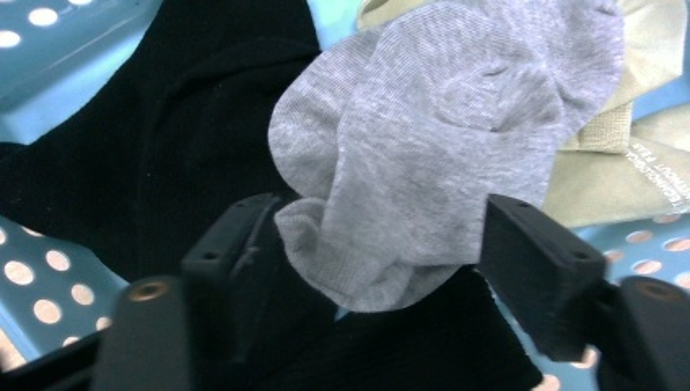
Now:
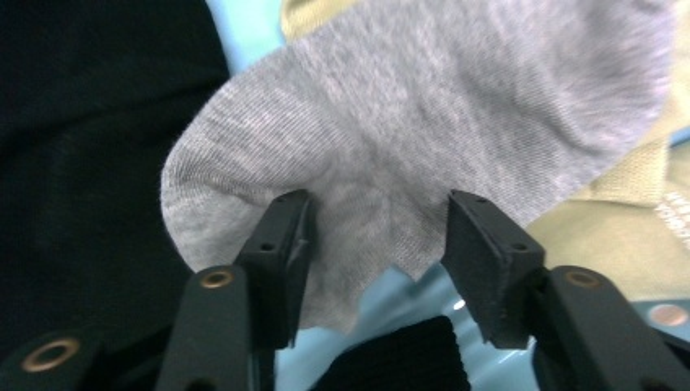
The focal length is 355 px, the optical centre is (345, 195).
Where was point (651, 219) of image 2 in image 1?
[623, 162]
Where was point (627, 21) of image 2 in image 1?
[594, 20]
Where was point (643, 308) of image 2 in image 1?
[622, 234]
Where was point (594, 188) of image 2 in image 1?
[581, 140]
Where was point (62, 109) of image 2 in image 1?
[219, 66]
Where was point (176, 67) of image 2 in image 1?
[292, 44]
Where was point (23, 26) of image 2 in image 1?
[194, 15]
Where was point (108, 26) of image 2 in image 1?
[248, 16]
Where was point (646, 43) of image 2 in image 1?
[607, 33]
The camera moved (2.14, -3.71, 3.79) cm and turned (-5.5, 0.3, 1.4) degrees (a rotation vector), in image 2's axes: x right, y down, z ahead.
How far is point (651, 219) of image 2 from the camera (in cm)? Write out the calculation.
Same point in image 1: (623, 162)
Lens distortion: small
Corrected for the turn = (623, 162) rotated by (5.5, -0.3, -1.4) degrees = (623, 121)
Parallax in y = 121 - 219 = -98 px
Pixels from centre = 121 - 195 = -74 px
Depth = (focal length * move down - pixels from centre * move ahead) / parallax = (355 * (-3.71) - (-74) * 3.79) / (-98) = (-1317.05 - (-280.46)) / (-98) = -1036.59 / (-98) = 10.6 cm
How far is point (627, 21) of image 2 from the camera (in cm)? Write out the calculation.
Same point in image 1: (594, 20)
Lens distortion: small
Corrected for the turn = (594, 20) rotated by (5.5, -0.3, -1.4) degrees = (600, -30)
Parallax in y = -30 - 21 = -51 px
Pixels from centre = -30 - 195 = -225 px
Depth = (focal length * move down - pixels from centre * move ahead) / parallax = (355 * (-3.71) - (-225) * 3.79) / (-51) = (-1317.05 - (-852.75)) / (-51) = -464.3 / (-51) = 9.1 cm
